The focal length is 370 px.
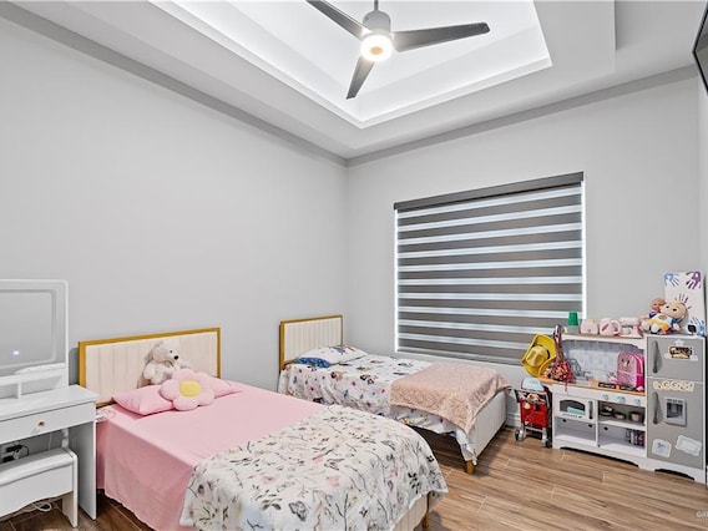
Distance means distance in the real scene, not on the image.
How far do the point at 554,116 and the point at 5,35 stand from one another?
13.6 feet

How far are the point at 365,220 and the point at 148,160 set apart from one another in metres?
2.51

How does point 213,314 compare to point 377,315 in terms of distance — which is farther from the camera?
point 377,315

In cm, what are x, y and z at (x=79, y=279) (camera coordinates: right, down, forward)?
(-186, 10, 263)

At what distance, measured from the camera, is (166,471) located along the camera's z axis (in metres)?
1.93

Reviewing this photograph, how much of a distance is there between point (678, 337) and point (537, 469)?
1399 millimetres

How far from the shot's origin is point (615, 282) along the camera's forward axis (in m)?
3.11

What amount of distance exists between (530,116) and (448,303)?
6.73 ft

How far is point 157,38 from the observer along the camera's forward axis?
262 cm

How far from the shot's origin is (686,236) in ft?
9.28

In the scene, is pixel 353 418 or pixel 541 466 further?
pixel 541 466

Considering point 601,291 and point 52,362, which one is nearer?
point 52,362

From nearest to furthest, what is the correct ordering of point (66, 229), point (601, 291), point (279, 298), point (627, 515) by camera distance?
1. point (627, 515)
2. point (66, 229)
3. point (601, 291)
4. point (279, 298)

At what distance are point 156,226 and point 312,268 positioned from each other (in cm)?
178

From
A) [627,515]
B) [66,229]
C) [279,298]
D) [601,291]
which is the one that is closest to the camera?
[627,515]

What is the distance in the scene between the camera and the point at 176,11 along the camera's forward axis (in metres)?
2.50

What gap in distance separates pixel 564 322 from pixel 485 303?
29.1 inches

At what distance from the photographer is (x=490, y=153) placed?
12.5 feet

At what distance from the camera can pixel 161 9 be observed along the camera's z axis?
2.40 metres

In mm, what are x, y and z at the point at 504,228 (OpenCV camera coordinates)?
(1516, -369, 3710)

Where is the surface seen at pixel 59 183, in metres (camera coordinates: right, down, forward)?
(-1.95, -0.54, 2.57)

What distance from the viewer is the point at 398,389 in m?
3.09

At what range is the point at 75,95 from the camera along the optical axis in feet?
8.67
